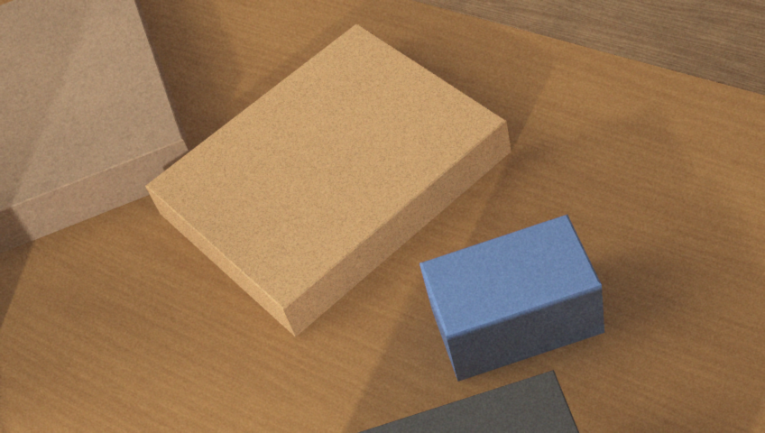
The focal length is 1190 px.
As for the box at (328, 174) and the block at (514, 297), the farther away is the box.
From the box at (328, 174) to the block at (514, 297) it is 151 mm.
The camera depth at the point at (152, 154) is 719 mm.
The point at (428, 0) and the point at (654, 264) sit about 1431 mm from each other.
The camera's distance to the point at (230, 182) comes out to 698 mm.
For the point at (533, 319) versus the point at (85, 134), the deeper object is the point at (85, 134).
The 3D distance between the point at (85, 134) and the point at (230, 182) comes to 107 mm.
